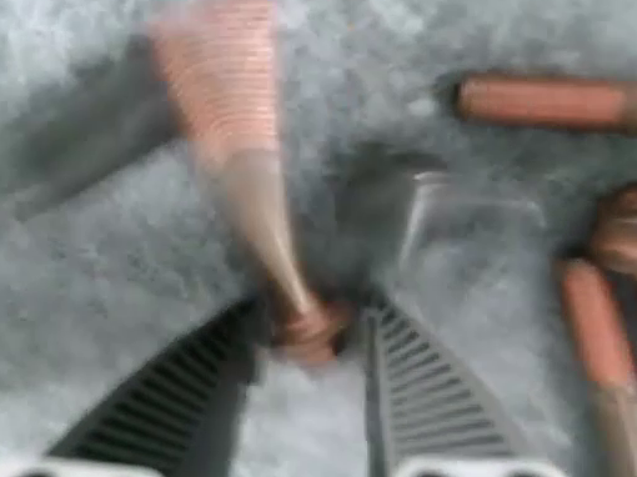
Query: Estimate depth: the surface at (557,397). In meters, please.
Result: 0.120 m
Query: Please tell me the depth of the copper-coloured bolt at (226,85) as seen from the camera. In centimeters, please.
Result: 9.0 cm
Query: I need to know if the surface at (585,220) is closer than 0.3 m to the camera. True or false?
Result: true
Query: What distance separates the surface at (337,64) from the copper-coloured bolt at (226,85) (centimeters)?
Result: 1.9 cm
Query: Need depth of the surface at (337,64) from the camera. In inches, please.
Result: 3.7 in
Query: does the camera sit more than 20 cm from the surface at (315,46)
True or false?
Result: false
